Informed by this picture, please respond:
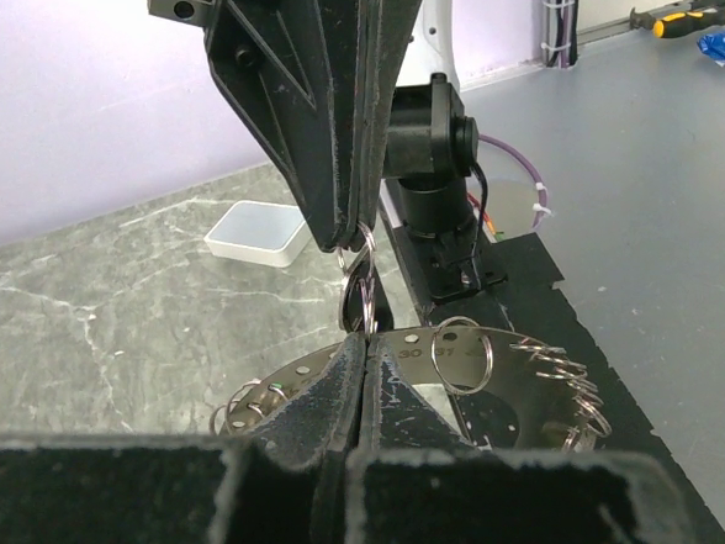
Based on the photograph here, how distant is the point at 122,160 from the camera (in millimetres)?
725

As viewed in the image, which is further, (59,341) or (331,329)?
(59,341)

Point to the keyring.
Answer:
(365, 290)

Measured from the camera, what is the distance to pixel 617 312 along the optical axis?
0.406 meters

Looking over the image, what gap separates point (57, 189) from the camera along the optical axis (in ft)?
2.408

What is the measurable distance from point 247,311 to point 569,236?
1.010ft

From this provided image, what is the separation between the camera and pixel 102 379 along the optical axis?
1.623ft

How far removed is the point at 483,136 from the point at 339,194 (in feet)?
1.681

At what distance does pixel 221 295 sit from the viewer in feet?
1.762

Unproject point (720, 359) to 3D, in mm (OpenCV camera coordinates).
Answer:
(253, 62, 358)

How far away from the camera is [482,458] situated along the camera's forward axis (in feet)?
0.108

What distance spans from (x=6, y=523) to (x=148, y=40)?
70.7 cm

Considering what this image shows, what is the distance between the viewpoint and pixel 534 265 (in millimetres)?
460

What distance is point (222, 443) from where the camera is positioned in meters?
0.035

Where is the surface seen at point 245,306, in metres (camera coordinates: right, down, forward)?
(-0.111, 0.033, 0.517)

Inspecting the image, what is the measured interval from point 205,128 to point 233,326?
1.098ft

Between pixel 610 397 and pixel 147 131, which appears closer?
pixel 610 397
